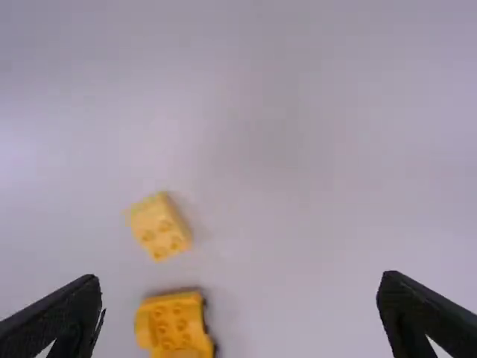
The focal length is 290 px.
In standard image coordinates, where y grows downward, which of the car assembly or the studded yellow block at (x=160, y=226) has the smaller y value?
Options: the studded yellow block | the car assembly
the studded yellow block
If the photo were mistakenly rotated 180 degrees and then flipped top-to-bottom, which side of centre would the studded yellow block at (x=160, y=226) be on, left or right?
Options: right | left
right
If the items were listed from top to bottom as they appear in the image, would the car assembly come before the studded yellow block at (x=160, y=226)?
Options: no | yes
no
